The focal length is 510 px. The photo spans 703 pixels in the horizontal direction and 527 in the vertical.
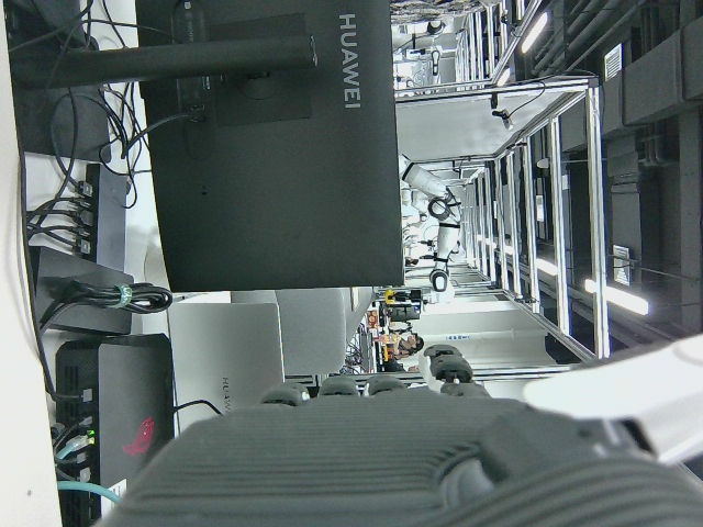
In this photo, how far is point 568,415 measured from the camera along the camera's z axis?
0.09 metres

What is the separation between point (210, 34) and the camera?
64.0 centimetres

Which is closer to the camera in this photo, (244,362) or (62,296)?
(62,296)

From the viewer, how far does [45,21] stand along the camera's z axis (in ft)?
1.86

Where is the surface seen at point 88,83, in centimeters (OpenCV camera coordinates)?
(-30.5, -21.1, 58.5)

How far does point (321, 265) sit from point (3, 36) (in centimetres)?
41.3

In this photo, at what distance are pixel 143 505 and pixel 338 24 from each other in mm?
625

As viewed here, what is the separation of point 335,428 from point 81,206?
0.67 metres

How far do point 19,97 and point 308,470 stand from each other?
63.1cm

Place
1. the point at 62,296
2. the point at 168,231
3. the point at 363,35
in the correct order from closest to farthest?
the point at 62,296, the point at 363,35, the point at 168,231

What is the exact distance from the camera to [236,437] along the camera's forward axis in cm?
10.2

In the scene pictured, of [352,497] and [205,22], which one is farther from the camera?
[205,22]

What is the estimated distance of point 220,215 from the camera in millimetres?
689

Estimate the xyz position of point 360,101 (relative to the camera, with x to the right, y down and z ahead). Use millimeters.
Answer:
(10, -205, 630)

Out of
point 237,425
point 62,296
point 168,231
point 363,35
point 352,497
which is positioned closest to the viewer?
point 352,497

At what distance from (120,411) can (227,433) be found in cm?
59.8

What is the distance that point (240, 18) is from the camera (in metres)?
0.63

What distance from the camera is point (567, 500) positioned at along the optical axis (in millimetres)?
65

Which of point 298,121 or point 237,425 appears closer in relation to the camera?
point 237,425

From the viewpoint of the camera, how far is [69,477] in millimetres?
563

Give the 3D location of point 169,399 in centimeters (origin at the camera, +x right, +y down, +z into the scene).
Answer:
(-26.9, 19.4, 74.9)

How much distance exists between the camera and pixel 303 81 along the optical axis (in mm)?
633

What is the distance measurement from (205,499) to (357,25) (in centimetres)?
62.1
